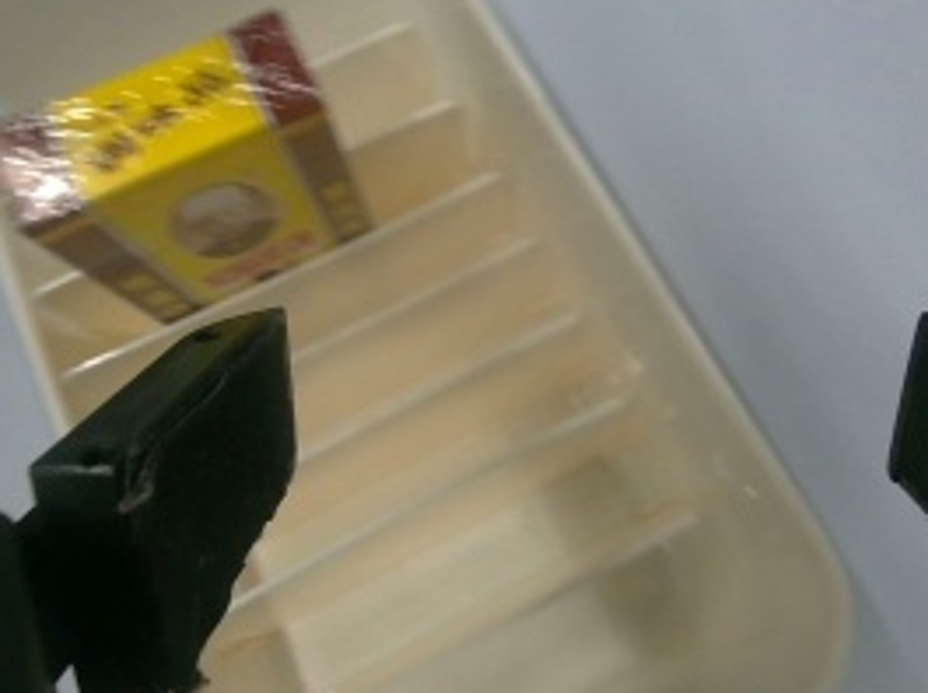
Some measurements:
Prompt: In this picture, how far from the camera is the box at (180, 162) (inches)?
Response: Roughly 5.5 in.

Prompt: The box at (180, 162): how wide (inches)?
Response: Roughly 2.3 in.

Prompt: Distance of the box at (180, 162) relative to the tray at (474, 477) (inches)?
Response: Roughly 4.9 in.

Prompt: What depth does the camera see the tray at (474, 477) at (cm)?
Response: Roughly 22.4 cm.

